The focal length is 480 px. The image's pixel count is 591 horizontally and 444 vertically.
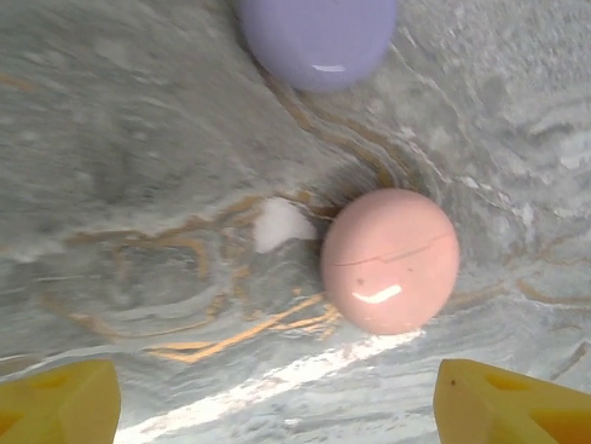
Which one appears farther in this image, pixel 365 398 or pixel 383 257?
pixel 365 398

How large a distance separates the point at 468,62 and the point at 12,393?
0.17 metres

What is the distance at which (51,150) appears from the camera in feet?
0.44

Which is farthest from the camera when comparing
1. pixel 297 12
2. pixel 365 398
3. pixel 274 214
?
pixel 365 398

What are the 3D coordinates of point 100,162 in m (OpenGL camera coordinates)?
(-0.059, 0.018, -0.140)

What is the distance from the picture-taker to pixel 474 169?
0.609ft

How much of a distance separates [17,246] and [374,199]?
0.11 meters

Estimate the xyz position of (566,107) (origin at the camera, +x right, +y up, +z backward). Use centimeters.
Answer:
(11.0, 4.7, -19.6)

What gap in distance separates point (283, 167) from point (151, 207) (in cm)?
4.5

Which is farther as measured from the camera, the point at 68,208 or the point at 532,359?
the point at 532,359

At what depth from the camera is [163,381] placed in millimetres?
156

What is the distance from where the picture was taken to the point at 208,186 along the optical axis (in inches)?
5.99

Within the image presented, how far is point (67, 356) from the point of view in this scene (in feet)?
0.47

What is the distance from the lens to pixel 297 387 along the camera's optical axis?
17.3cm

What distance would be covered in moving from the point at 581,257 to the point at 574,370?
0.168 ft

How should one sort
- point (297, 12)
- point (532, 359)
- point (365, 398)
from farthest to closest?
1. point (532, 359)
2. point (365, 398)
3. point (297, 12)

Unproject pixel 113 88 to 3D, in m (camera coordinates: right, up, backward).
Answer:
(-0.055, 0.040, -0.139)

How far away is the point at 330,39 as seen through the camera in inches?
5.44

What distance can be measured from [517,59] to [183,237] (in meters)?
0.14

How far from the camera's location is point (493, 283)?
7.70 inches

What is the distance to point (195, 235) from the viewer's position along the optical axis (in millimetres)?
153

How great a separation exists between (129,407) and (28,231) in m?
0.07

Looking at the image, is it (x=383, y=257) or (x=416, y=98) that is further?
(x=416, y=98)
